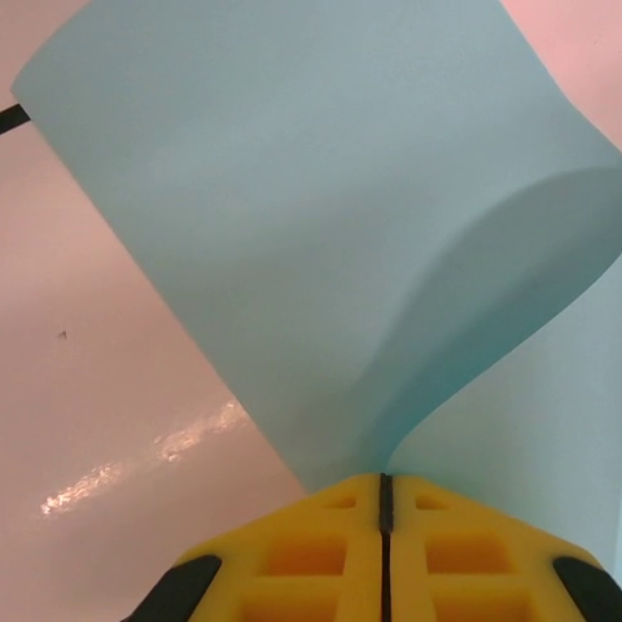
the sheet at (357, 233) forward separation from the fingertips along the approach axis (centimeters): 3.5
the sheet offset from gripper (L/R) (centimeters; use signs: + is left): +0.6
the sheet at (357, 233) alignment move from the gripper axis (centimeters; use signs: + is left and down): (+0.6, -4.0)
